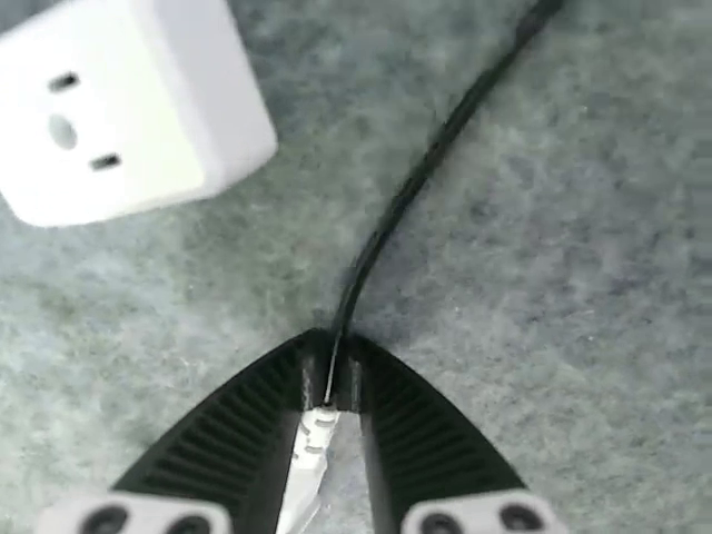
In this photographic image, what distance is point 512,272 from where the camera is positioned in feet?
0.371

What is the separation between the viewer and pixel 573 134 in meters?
0.099

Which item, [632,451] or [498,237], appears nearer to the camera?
[498,237]

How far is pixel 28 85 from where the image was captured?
84 mm

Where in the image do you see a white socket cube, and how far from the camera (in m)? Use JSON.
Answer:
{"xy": [124, 111], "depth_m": 0.080}

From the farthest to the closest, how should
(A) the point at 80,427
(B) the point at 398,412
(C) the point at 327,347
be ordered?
(A) the point at 80,427 → (C) the point at 327,347 → (B) the point at 398,412

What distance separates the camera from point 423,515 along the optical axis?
0.074m

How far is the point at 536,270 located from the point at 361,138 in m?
0.049

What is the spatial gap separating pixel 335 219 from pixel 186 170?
3.9 cm

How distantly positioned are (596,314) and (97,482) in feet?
0.493

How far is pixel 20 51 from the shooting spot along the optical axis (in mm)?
81

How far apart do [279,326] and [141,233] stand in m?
0.039

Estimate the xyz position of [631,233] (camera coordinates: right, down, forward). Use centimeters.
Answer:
(5.9, -0.6, 10.7)

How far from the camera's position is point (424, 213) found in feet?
0.358

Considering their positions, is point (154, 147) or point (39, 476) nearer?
point (154, 147)

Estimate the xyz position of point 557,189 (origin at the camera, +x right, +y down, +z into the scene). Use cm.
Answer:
(4.3, -1.5, 10.4)

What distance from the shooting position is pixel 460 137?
0.102 m

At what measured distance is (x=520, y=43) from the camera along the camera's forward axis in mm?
94

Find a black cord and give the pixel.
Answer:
(412, 189)
